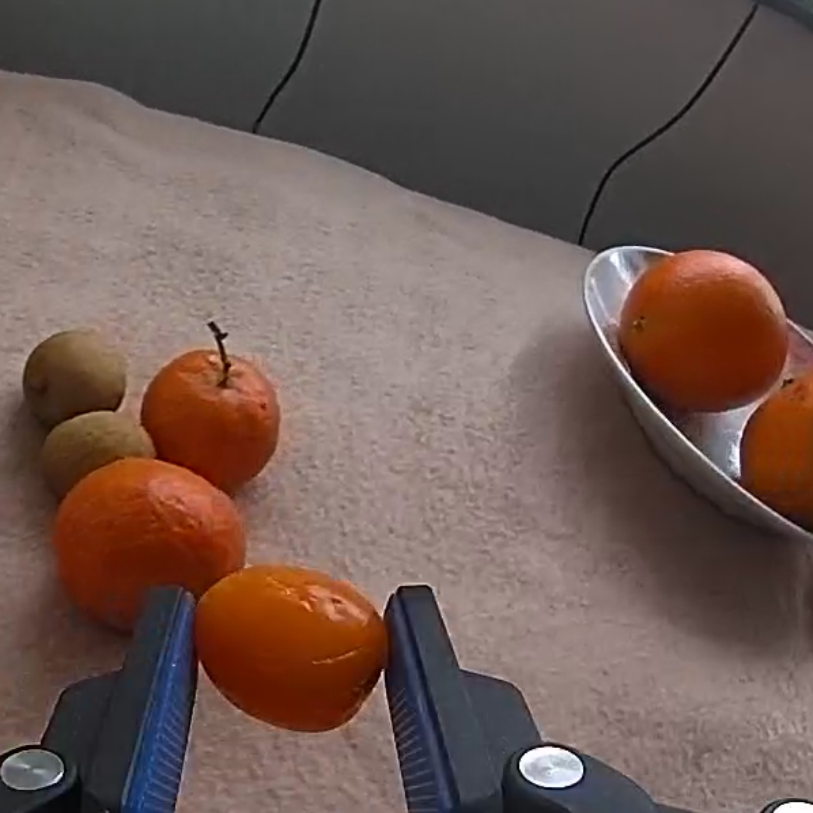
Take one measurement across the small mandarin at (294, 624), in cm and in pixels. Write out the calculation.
True size ≈ 2.3 cm
Edges: (271, 725), (307, 569)
Apparent size = sqrt((307 - 271)^2 + (725 - 569)^2) = 160 px
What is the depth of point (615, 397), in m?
0.319
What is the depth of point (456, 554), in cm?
23.2
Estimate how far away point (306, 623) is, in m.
0.110
